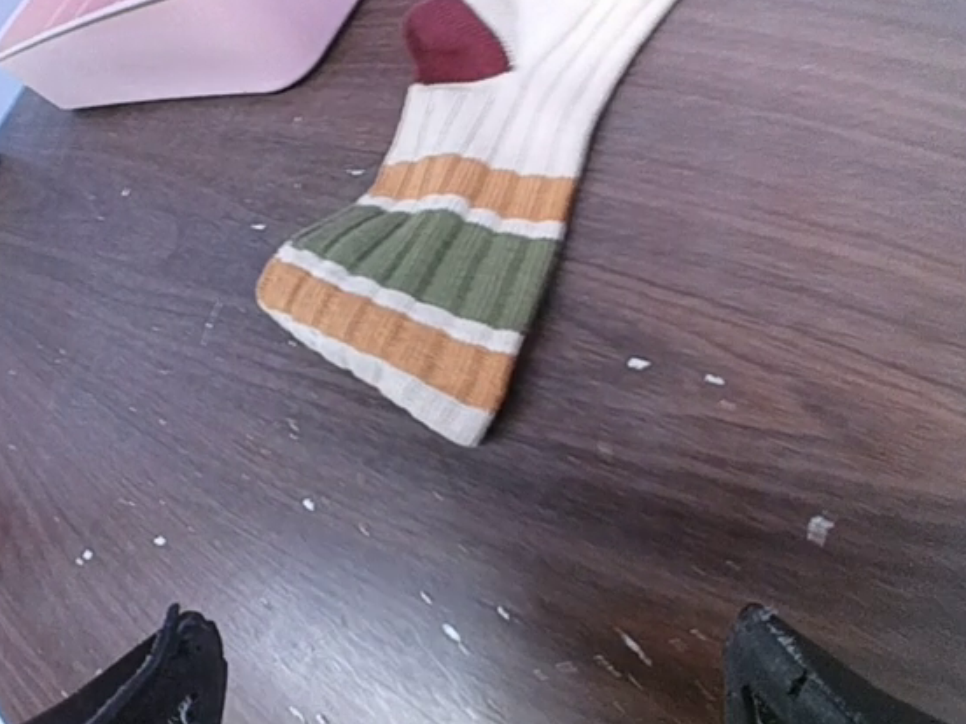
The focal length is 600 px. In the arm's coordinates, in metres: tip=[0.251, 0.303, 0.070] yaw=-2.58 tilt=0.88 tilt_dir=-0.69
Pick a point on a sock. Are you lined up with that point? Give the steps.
Sock: pixel (412, 287)
Where the gripper would land if lowered vertically: (550, 625)
Error right in the picture ~ -0.032 m
Error up in the picture ~ 0.096 m
Picture right, in the arm's axes = (cos(yaw), sin(yaw)) = (cos(-2.58), sin(-2.58)) = (-0.846, -0.533)
Picture up, in the arm's axes = (-sin(yaw), cos(yaw)) = (0.533, -0.846)
Move = error right * picture right + error up * picture up = -0.032 * (-0.846, -0.533) + 0.096 * (0.533, -0.846) = (0.078, -0.064) m
Target = tip + move = (0.251, 0.303) + (0.078, -0.064) = (0.329, 0.239) m
Distance to move = sqrt(0.078**2 + (-0.064)**2) = 0.101 m
Lined up (within 0.02 m)? 0.101 >= 0.02, so no
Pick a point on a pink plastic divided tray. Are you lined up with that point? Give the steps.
Pink plastic divided tray: pixel (195, 7)
Where the gripper would land if lowered vertically: (550, 625)
Error right in the picture ~ -0.107 m
Error up in the picture ~ 0.215 m
Picture right, in the arm's axes = (cos(yaw), sin(yaw)) = (cos(-2.58), sin(-2.58)) = (-0.846, -0.533)
Picture up, in the arm's axes = (-sin(yaw), cos(yaw)) = (0.533, -0.846)
Move = error right * picture right + error up * picture up = -0.107 * (-0.846, -0.533) + 0.215 * (0.533, -0.846) = (0.205, -0.125) m
Target = tip + move = (0.251, 0.303) + (0.205, -0.125) = (0.456, 0.178) m
Distance to move = sqrt(0.205**2 + (-0.125)**2) = 0.240 m
Lined up (within 0.02 m)? 0.240 >= 0.02, so no
